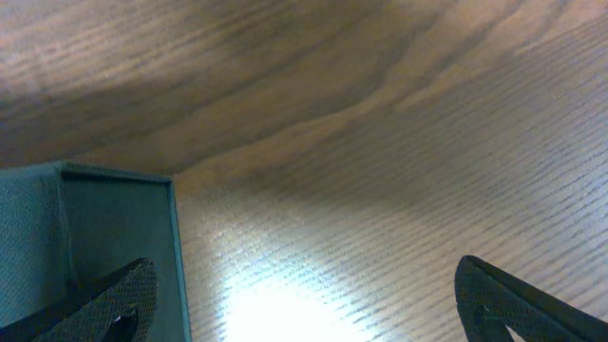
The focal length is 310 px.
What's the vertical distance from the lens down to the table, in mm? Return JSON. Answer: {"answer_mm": 166}
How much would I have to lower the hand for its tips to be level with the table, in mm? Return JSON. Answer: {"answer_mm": 69}
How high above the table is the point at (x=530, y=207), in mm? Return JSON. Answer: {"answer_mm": 0}
